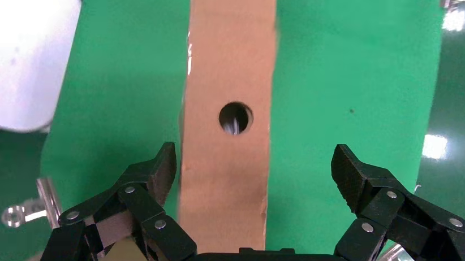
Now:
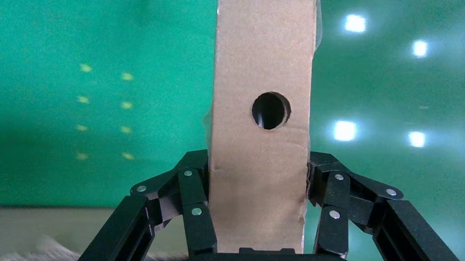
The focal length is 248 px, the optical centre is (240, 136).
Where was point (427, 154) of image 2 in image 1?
out of view
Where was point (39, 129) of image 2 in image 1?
[135, 148]
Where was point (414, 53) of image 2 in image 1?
out of view
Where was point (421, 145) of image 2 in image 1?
out of view
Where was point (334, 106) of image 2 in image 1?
out of view
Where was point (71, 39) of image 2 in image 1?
[174, 44]
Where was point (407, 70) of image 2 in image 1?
out of view
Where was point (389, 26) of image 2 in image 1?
out of view
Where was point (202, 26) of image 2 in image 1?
[324, 23]
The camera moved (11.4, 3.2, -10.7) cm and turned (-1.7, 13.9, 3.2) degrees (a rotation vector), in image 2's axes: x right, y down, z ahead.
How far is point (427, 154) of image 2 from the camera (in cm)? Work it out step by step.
In image 1: out of view, so can't triangulate
Depth: about 73.6 cm
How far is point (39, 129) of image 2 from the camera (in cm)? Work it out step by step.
In image 1: (135, 148)
Lens distortion: small
With the camera's turn undone = (135, 148) rotated by (1.7, -13.9, -3.2) degrees = (55, 150)
Parallax in y = 150 - 129 = 21 px
Pixels from centre = 150 - 136 = 14 px
Depth = (focal length * move down - pixels from centre * move ahead) / parallax = (248 * 3.2 - 14 * (-10.7)) / 21 = (793.6 - (-149.8)) / 21 = 943.4 / 21 = 44.9 cm
